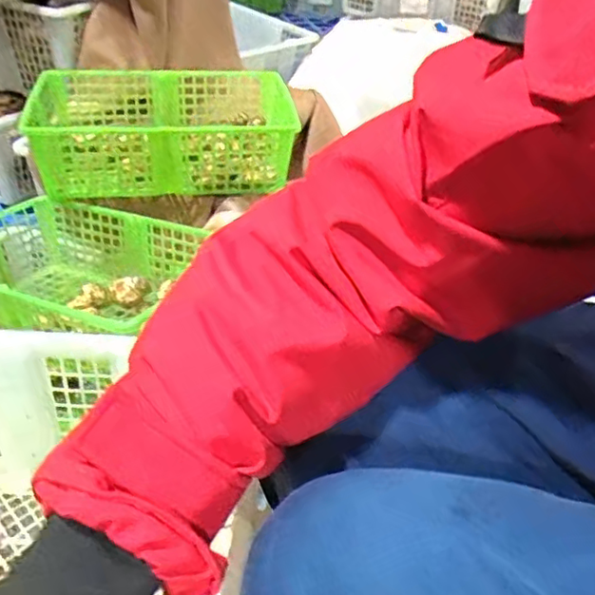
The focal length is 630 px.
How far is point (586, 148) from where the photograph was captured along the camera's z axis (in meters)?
0.244

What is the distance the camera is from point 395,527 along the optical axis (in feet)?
0.827

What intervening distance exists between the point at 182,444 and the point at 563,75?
0.751ft

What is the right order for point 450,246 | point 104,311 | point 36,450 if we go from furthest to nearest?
point 104,311 > point 36,450 > point 450,246

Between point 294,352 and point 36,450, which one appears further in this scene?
point 36,450

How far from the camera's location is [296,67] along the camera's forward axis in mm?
1411

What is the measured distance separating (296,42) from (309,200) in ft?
4.174

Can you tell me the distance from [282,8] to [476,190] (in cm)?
208.5

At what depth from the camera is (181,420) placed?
0.301 m

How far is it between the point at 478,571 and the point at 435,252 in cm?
14.0

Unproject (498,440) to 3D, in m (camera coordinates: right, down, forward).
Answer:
(0.113, 0.081, 0.354)

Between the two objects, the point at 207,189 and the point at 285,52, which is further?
the point at 285,52

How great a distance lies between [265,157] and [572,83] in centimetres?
59.8

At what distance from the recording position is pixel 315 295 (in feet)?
1.046

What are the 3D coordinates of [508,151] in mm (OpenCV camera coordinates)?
(86, -60, 256)

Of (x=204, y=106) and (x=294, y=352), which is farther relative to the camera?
(x=204, y=106)

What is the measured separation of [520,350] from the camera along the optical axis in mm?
371

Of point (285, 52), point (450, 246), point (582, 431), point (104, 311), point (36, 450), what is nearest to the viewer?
point (450, 246)

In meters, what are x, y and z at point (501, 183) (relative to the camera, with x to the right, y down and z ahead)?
(0.088, -0.049, 0.271)

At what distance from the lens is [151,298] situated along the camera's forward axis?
31.01 inches

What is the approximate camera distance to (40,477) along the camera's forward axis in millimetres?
282

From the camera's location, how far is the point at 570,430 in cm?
35.4

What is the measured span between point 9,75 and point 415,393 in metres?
0.989
